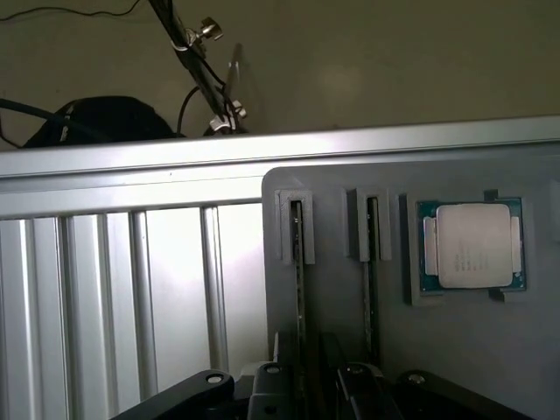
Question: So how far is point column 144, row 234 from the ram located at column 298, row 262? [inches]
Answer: 3.5 inches

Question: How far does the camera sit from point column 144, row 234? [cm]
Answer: 19.1 centimetres

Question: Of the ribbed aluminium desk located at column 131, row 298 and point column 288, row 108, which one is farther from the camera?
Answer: point column 288, row 108

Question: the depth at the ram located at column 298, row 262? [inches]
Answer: 6.5 inches

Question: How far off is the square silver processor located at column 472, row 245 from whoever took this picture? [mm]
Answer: 170 millimetres

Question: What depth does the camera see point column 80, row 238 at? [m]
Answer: 0.189 metres

